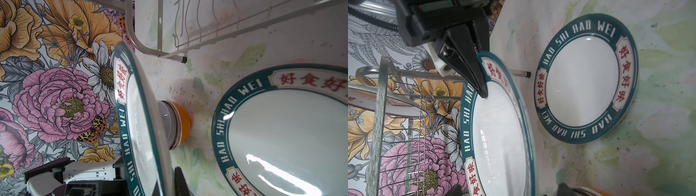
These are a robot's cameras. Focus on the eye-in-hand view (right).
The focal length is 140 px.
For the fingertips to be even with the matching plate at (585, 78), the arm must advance 17.7 cm.
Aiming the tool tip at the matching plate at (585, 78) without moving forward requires 13.5 cm to the right and 3.4 cm up.
